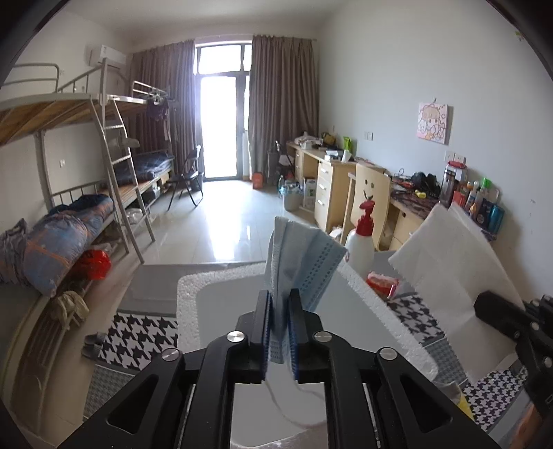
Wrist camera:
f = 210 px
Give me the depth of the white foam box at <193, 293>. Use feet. 0.6
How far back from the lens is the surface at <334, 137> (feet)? 8.8
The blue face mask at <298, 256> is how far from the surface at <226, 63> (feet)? 13.2
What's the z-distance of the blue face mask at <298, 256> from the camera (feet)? 0.4
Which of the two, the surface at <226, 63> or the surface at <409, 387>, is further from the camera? surface at <226, 63>
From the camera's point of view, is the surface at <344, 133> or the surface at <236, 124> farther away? surface at <236, 124>
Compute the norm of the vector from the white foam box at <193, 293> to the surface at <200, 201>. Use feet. 9.5
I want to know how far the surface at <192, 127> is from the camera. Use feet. 9.7
